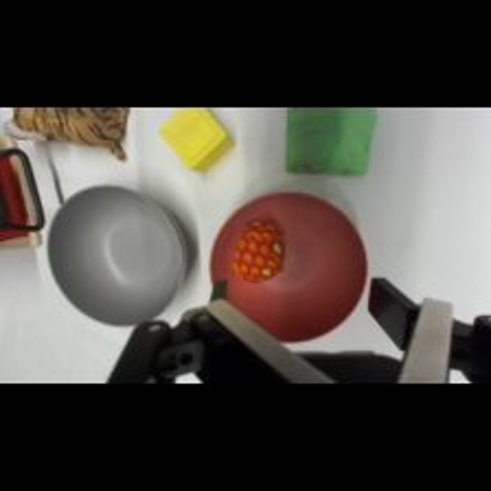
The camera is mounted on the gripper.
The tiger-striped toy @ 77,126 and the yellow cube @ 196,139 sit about 133 millimeters from each other.
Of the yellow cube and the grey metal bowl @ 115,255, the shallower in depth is the yellow cube.
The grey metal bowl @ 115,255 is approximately 169 millimeters in width.
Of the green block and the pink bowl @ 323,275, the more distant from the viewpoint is the pink bowl.
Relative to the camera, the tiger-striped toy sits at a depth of 293 millimeters.
